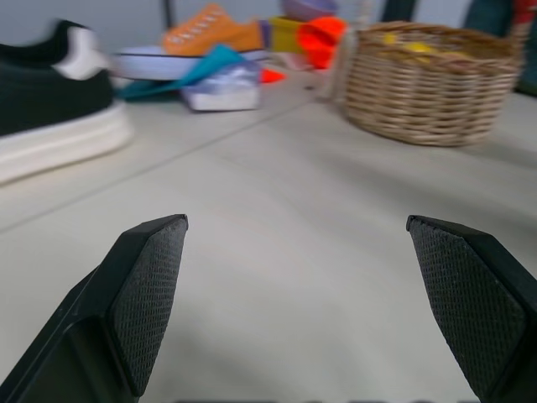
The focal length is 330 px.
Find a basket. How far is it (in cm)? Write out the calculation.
Position in the image: (439, 96)
Opposite edges: (347, 72), (505, 96)
Span in pixels = √((505 - 347)² + (96 - 72)²) = 160 px
Physical span ≈ 17.7 cm
Depth = focal length × physical span / span in pixels = 330 × 17.7 / 160 = 36.5 cm
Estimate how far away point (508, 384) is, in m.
0.061
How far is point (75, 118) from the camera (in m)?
0.294
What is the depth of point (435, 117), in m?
0.364
